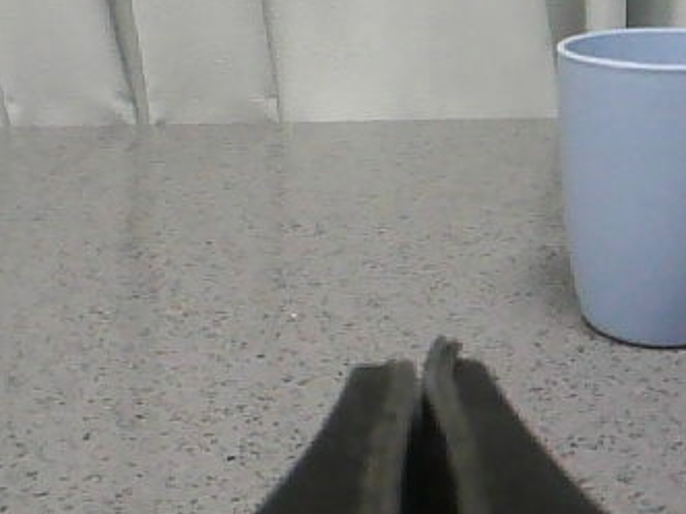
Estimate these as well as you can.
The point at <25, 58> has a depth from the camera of 66.7 cm.
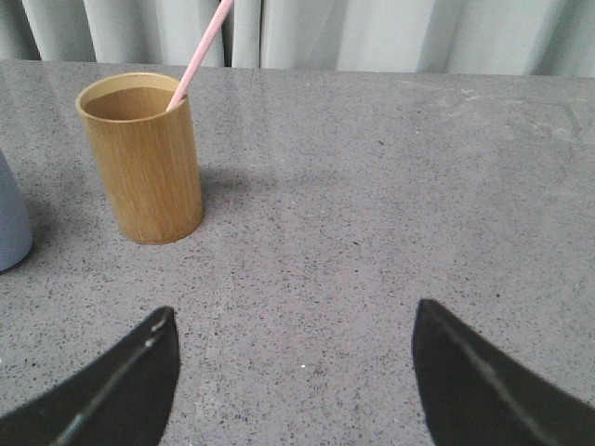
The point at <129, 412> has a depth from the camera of 8.2 cm.
